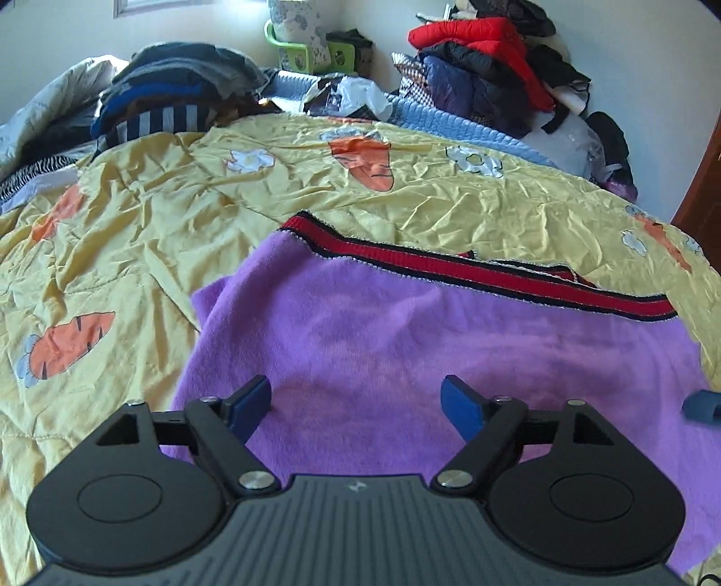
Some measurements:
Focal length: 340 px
Question: In this picture, how far from the camera is the purple garment located at (406, 343)?
A: 11 cm
B: 3 cm
C: 20 cm
D: 6 cm
Answer: C

Question: From where the camera stands, is the yellow quilt located at (135, 212) or the point at (417, 101) closer?
A: the point at (417, 101)
B: the yellow quilt located at (135, 212)
Answer: B

Question: How far from the camera would you say the point at (490, 103) is?
A: 108 cm
B: 51 cm
C: 489 cm
D: 230 cm
Answer: A

Question: Camera distance of the point at (548, 229)?
A: 51 cm
B: 35 cm
Answer: B

Question: Is the point at (423, 510) more than 7 cm from where the picture was taken?
A: Yes
B: No
Answer: B

Question: Depth reading at the point at (564, 437)?
A: 7 cm
B: 11 cm
Answer: A

Question: Range to the point at (580, 388)?
A: 35 cm
B: 19 cm
Answer: B

Question: What's the depth of the point at (287, 103) in this frame?
A: 69 cm
B: 12 cm
C: 22 cm
D: 39 cm
Answer: A

